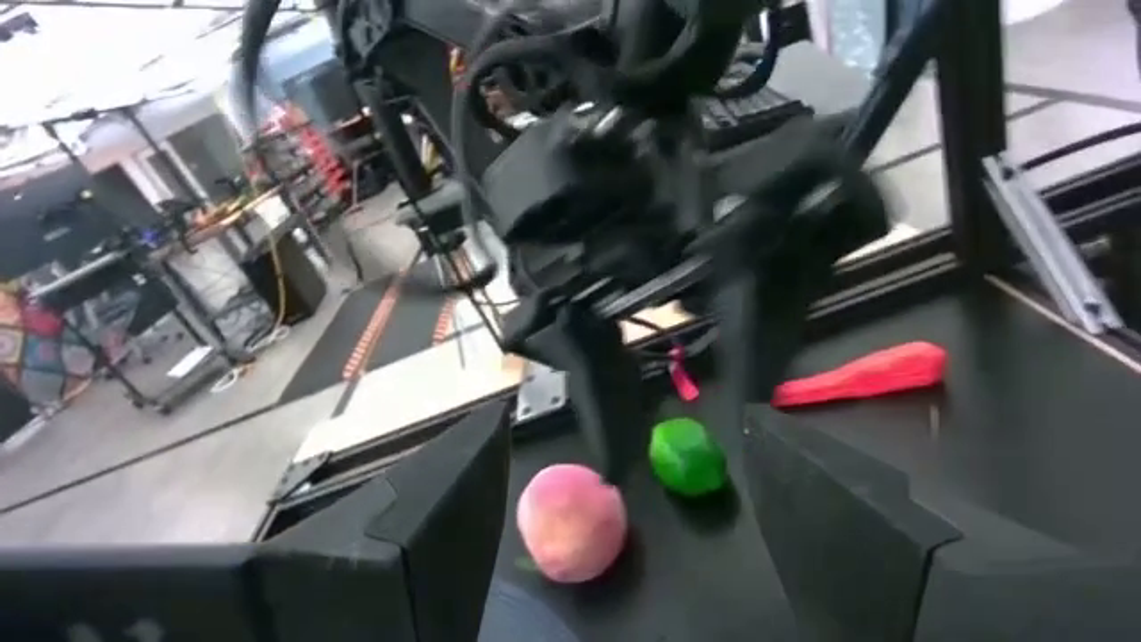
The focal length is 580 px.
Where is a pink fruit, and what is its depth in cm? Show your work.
Position in the image: (571, 521)
Edge pixels: (572, 464), (572, 582)
Size in pixels = 582 − 464 = 118 px
Physical size ≈ 7.5 cm
Distance from the camera = focal length × physical size / size in pixels = 580 × 7.5 / 118 = 36.9 cm
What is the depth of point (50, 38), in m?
3.770
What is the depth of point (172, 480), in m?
2.845
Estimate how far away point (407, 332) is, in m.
3.241
